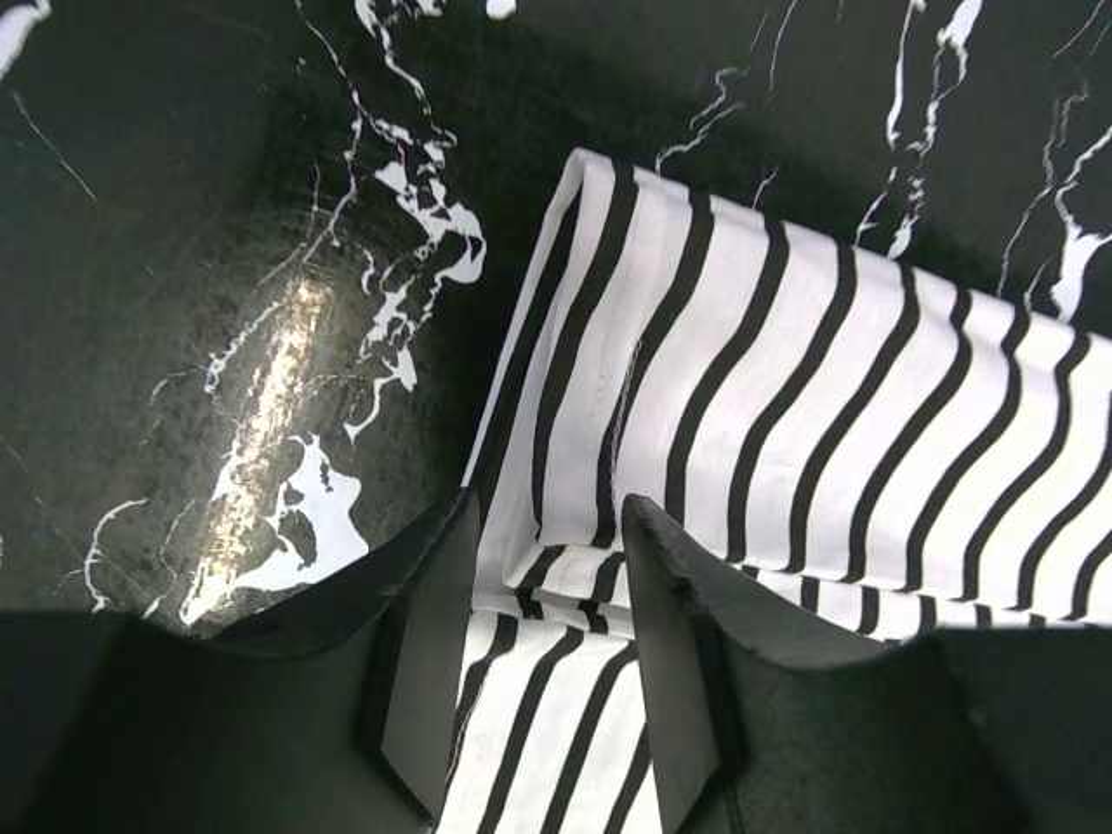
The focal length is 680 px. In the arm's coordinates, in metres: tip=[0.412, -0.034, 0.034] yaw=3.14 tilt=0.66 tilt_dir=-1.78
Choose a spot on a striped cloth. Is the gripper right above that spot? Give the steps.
Striped cloth: pixel (874, 435)
Going straight down, the gripper lands at: (538, 484)
Error right in the image ≈ 0.089 m
Error up in the image ≈ 0.010 m
Image right, in the arm's axes = (cos(yaw), sin(yaw)) = (cos(3.14), sin(3.14)) = (-1.000, 0.002)
Image up, in the arm's axes = (-sin(yaw), cos(yaw)) = (-0.002, -1.000)
Move = error right · image right + error up · image up = 0.089 · (-1.000, 0.002) + 0.010 · (-0.002, -1.000) = (-0.089, -0.010) m
Target = tip + move = (0.412, -0.034) + (-0.089, -0.010) = (0.323, -0.044) m
Distance to move = √((-0.089)² + (-0.010)²) = 0.090 m
Lined up (within 0.02 m)? 0.090 ≥ 0.02, so no
